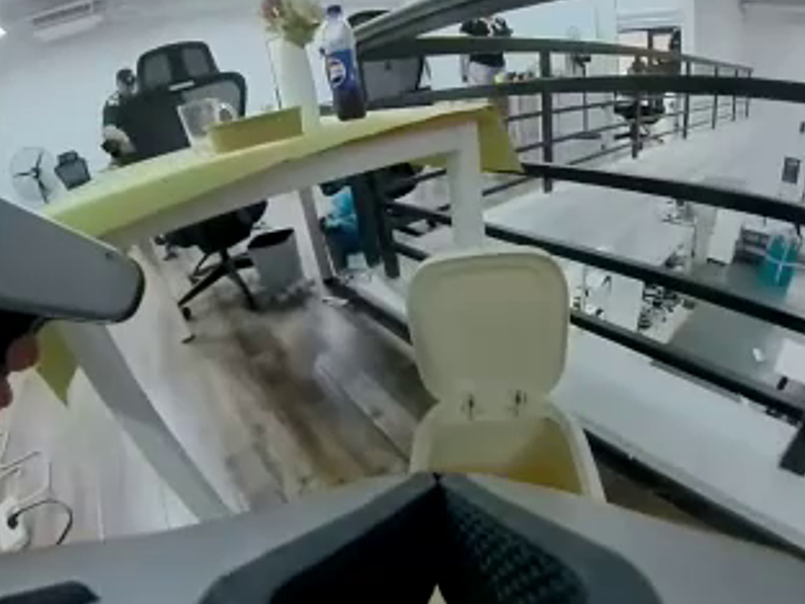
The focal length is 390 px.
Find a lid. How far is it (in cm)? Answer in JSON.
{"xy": [486, 313], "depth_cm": 44.0}
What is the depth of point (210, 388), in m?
1.236
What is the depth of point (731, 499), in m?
0.579
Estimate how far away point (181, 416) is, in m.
1.113
